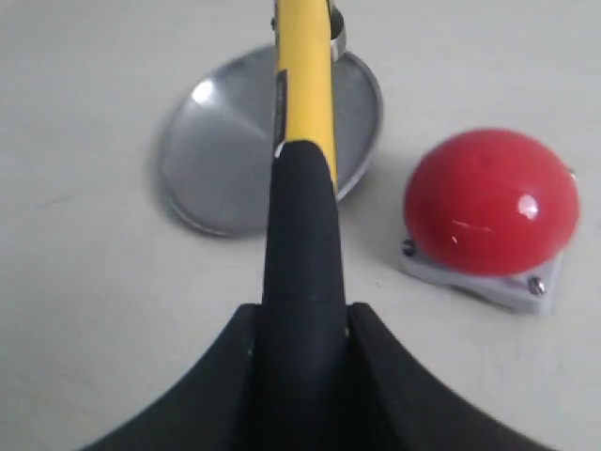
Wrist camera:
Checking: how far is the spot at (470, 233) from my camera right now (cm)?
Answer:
The depth is 24.1cm.
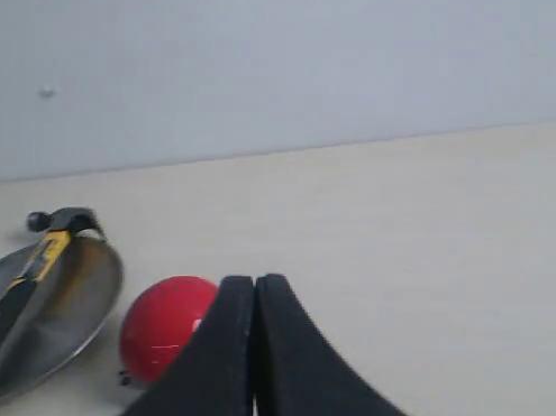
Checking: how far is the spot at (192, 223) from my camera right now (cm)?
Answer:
The depth is 60.7cm.
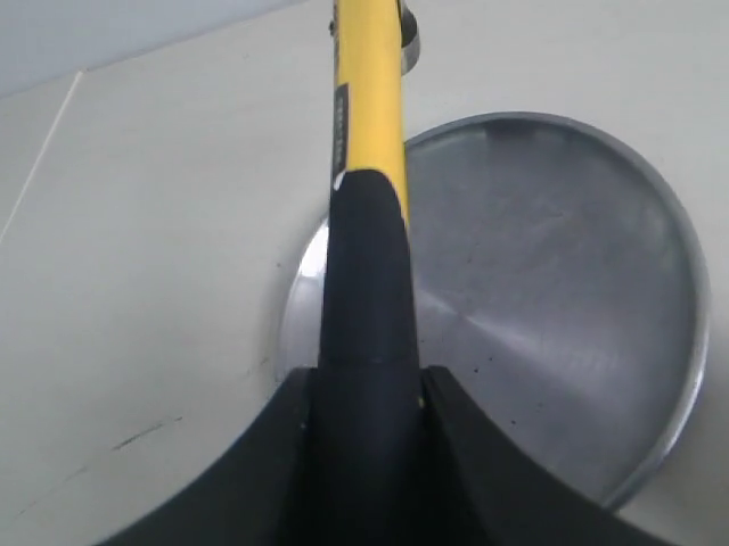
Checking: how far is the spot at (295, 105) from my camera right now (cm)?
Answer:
The depth is 41.9cm.
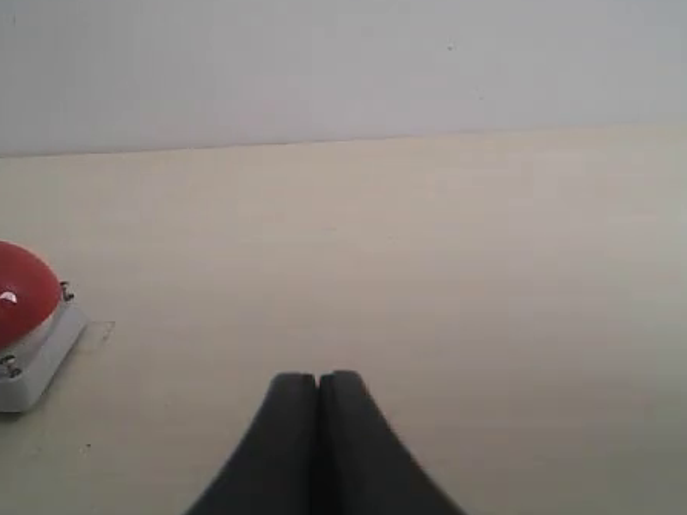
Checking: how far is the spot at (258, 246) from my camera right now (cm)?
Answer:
The depth is 53.6cm.
